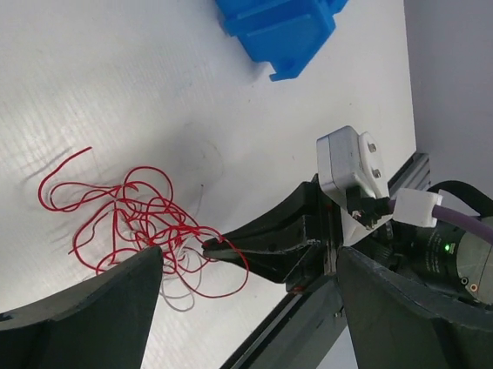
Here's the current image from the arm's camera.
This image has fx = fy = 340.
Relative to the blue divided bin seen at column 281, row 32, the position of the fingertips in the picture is lower.
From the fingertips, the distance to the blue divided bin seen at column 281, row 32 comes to 24 cm.
